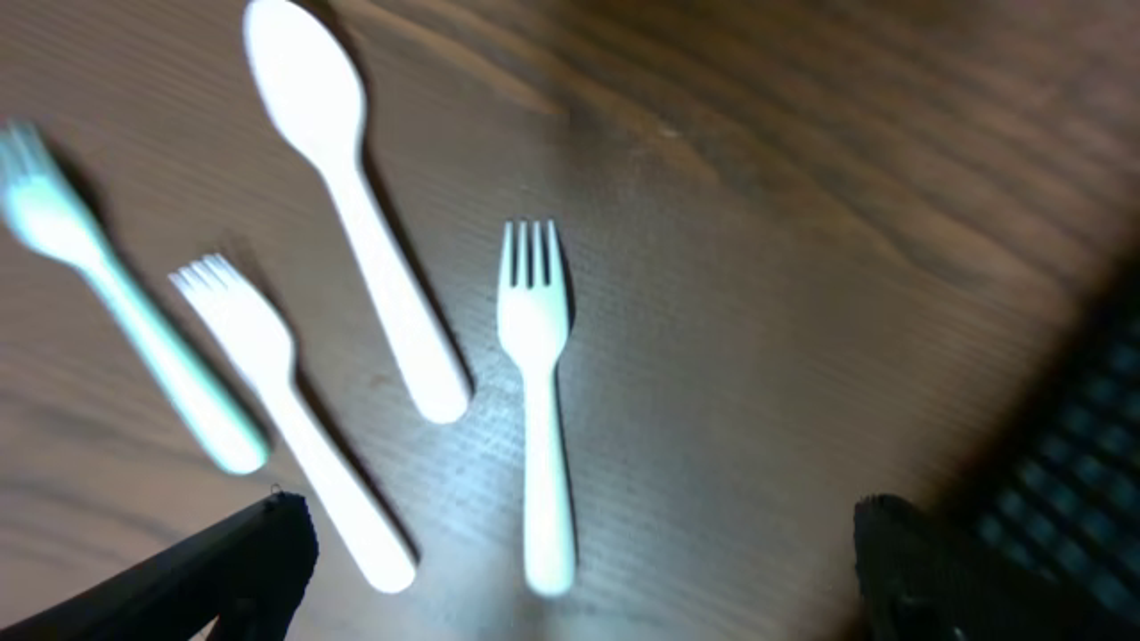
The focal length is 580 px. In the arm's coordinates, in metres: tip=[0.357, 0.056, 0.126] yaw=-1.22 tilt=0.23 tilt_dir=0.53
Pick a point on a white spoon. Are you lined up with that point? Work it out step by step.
White spoon: at (307, 79)
Spot straight below the gripper: (587, 330)
Offset right in the image ≈ -0.098 m
Offset up in the image ≈ 0.090 m
Image right, in the arm's axes = (cos(yaw), sin(yaw)) = (cos(-1.22), sin(-1.22)) = (0.344, -0.939)
Image up, in the arm's axes = (-sin(yaw), cos(yaw)) = (0.939, 0.344)
Move = offset right × image right + offset up × image up = -0.098 × (0.344, -0.939) + 0.090 × (0.939, 0.344) = (0.051, 0.123) m
Target = tip + move = (0.357, 0.056) + (0.051, 0.123) = (0.408, 0.179) m
Distance to move = √(0.051² + 0.123²) = 0.133 m
Lined up (within 0.02 m)? 0.133 ≥ 0.02, so no
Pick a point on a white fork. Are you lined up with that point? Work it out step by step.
White fork: at (243, 321)
Spot straight below the gripper: (587, 330)
Offset right in the image ≈ -0.137 m
Offset up in the image ≈ 0.001 m
Image right, in the arm's axes = (cos(yaw), sin(yaw)) = (cos(-1.22), sin(-1.22)) = (0.344, -0.939)
Image up, in the arm's axes = (-sin(yaw), cos(yaw)) = (0.939, 0.344)
Move = offset right × image right + offset up × image up = -0.137 × (0.344, -0.939) + 0.001 × (0.939, 0.344) = (-0.046, 0.129) m
Target = tip + move = (0.357, 0.056) + (-0.046, 0.129) = (0.311, 0.185) m
Distance to move = √((-0.046)² + 0.129²) = 0.137 m
Lined up (within 0.02 m)? 0.137 ≥ 0.02, so no
